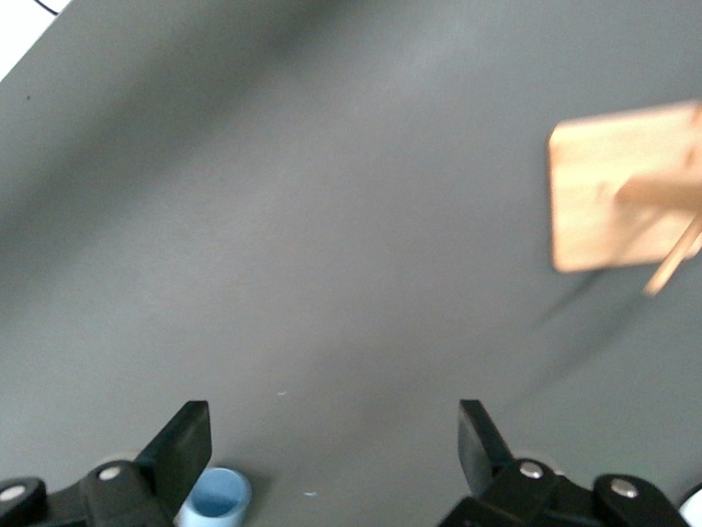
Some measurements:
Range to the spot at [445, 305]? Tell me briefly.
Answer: The depth of the spot at [445, 305] is 51.6 cm.
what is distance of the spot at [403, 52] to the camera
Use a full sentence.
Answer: Relative to the camera, the spot at [403, 52] sits at a depth of 45.2 cm.
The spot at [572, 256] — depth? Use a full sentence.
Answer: The distance between the lens and the spot at [572, 256] is 48.0 cm.
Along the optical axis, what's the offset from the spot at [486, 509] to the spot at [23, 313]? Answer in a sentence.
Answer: The distance from the camera to the spot at [23, 313] minus the distance to the spot at [486, 509] comes out to 47.2 cm.
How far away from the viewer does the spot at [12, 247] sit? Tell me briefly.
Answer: The spot at [12, 247] sits 53.6 cm from the camera.
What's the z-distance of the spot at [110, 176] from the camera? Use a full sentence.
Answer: The spot at [110, 176] lies at roughly 50.6 cm from the camera.
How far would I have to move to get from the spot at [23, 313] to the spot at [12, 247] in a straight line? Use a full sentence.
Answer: The vector from the spot at [23, 313] to the spot at [12, 247] has a length of 8.9 cm.
